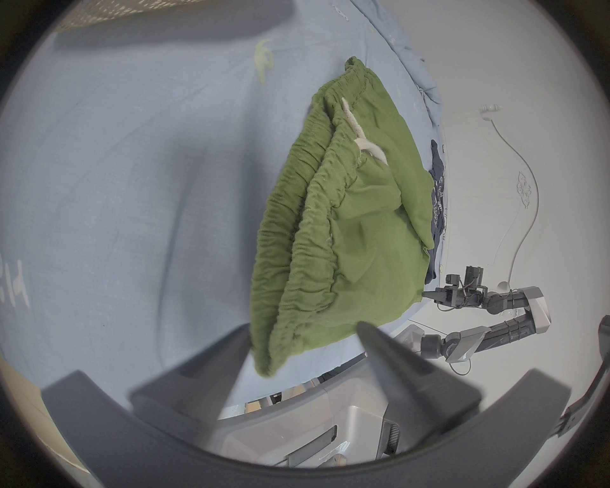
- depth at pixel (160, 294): 6.9 cm
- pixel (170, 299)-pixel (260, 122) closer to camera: pixel (170, 299)
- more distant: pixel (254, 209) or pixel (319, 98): pixel (319, 98)
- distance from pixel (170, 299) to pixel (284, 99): 16.4 cm
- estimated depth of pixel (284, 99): 10.8 cm
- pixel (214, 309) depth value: 8.9 cm
